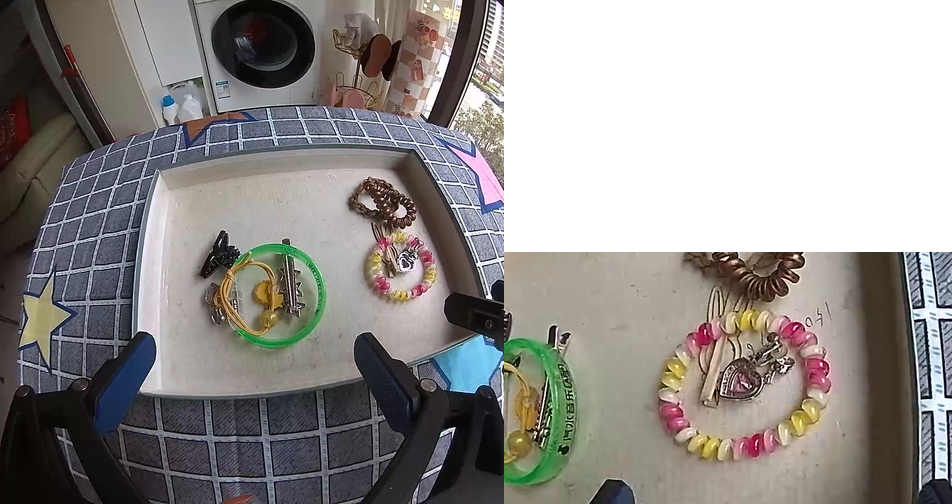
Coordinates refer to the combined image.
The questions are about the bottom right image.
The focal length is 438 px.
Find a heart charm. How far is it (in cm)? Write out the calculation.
Location: (741, 381)
Edges: (718, 399), (784, 348)
Size in the image = √((784 − 718)² + (399 − 348)²) = 83 px
True size ≈ 3.5 cm
Depth = focal length × true size ÷ size in the image = 438 × 3.5 ÷ 83 = 18.5 cm
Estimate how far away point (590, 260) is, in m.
0.23
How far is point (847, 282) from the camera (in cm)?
18.5
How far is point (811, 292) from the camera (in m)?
0.19
